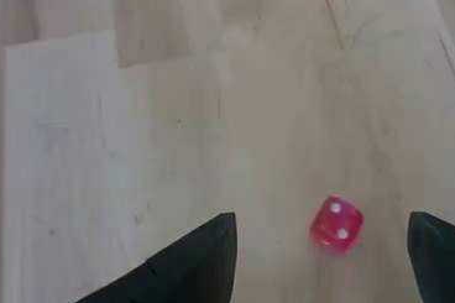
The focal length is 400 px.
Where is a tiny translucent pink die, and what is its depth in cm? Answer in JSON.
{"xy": [335, 223], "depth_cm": 13.0}
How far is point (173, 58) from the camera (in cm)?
15.7
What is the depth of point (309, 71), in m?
0.156
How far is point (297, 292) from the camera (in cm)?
12.9
